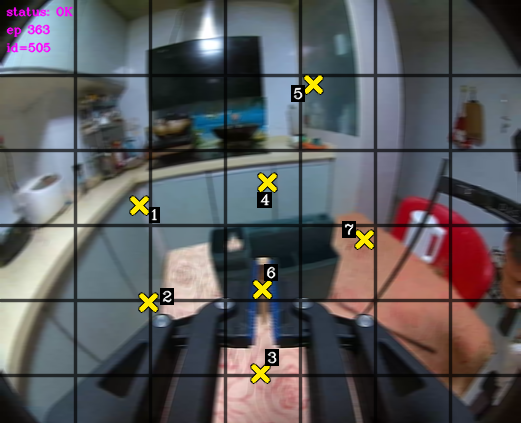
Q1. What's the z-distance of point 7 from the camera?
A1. Maybe 0.533 meters.

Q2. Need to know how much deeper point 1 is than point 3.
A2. It's 0.786 meters farther away.

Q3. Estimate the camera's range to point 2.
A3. Approximately 0.915 meters.

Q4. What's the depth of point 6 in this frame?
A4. I'd say 0.127 meters.

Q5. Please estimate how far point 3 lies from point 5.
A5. 1.585 meters

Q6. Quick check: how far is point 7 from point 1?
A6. Looks like 1.140 meters.

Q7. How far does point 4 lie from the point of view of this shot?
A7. Roughly 1.150 meters from the viewpoint.

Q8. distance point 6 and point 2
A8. 1.088 meters or so.

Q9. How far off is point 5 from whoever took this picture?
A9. Maybe 1.197 meters.

